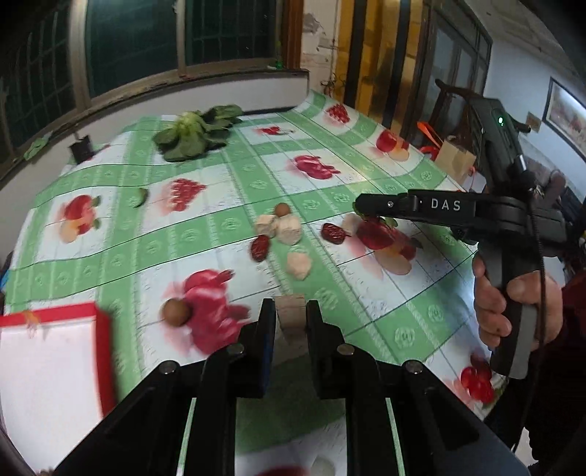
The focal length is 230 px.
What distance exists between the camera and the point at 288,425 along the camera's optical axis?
0.120m

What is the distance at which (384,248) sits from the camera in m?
0.237

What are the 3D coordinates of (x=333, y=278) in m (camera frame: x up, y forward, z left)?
(-0.029, 0.207, -0.041)

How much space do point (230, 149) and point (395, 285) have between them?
36.6 cm

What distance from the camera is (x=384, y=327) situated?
0.174m

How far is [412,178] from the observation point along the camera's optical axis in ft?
1.151

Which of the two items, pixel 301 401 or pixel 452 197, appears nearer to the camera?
pixel 452 197

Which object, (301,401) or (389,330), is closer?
(301,401)

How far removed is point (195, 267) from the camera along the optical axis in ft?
0.679

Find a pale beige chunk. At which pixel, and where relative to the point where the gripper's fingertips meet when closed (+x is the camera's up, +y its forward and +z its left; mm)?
(291,320), offset (-5, -12, -1)

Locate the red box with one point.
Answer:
[55,352]

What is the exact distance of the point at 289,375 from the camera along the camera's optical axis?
146 mm

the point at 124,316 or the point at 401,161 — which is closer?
the point at 124,316

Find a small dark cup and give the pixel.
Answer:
(81,147)

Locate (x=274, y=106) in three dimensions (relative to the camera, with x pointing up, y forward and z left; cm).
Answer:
(87.3, 119.6, 9.8)

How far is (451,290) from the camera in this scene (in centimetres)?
19.8

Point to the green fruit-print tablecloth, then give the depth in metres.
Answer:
(366, 311), 0.184 metres

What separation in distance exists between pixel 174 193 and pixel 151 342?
8.55 inches

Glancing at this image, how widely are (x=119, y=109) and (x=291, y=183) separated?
117.0cm

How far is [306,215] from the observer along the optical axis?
0.872 ft

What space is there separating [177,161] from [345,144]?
33.7 cm
